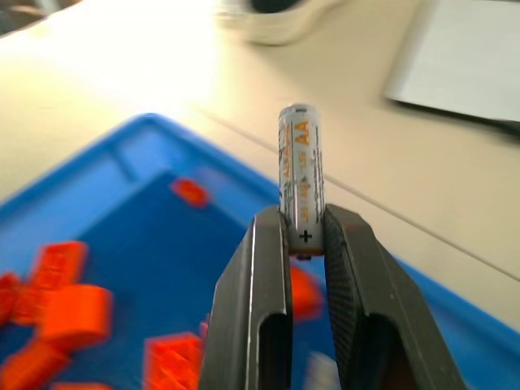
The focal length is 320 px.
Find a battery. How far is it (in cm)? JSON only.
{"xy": [300, 175], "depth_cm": 10.0}
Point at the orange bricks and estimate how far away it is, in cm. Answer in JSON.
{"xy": [65, 304], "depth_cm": 19.5}
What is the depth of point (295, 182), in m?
0.099
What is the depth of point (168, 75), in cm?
41.3
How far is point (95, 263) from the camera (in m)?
0.241
